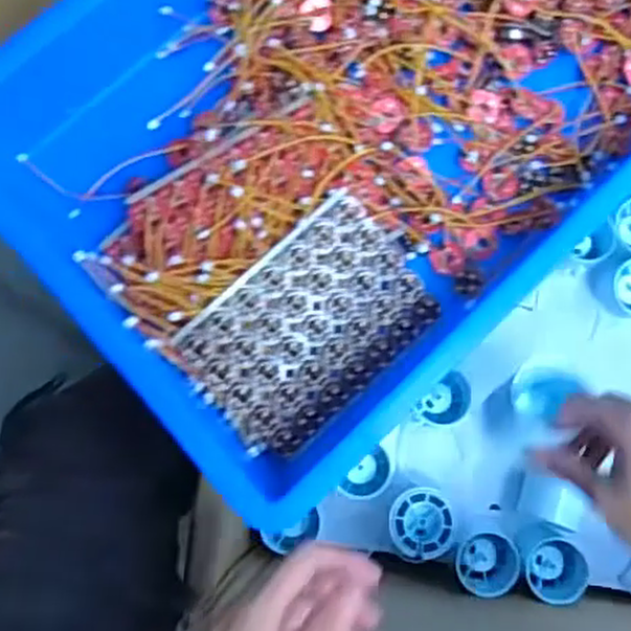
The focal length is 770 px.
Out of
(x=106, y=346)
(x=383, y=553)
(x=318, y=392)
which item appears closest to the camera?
(x=106, y=346)

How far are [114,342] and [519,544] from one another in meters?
0.404

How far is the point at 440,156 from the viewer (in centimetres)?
47.4

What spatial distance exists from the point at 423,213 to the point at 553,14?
0.150 m

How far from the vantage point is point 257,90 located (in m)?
0.477

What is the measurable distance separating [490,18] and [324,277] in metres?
0.191

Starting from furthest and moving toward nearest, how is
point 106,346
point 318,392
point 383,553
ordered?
point 383,553, point 318,392, point 106,346

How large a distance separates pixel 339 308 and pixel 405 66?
16.1 centimetres

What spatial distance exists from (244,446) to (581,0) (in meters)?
0.340

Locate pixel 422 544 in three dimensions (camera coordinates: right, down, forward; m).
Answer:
(0.088, 0.184, 0.626)

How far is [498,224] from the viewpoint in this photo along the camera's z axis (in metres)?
0.464

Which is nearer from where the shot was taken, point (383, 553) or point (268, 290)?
point (268, 290)

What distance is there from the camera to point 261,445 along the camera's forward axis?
0.454 meters

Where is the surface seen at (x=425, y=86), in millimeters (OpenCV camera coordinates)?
(70, -144, 474)

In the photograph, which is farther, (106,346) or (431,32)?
(431,32)

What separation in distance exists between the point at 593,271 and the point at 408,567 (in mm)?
306

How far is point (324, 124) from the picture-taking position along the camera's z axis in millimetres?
463

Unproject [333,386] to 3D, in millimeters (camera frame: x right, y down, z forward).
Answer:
(12, 41, 458)

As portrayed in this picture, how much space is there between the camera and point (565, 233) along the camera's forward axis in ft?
1.322

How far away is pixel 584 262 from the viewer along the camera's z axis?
0.678m

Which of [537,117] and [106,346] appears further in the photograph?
[537,117]

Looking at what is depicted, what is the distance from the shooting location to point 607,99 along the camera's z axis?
1.525 ft

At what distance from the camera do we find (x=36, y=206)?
0.434 meters
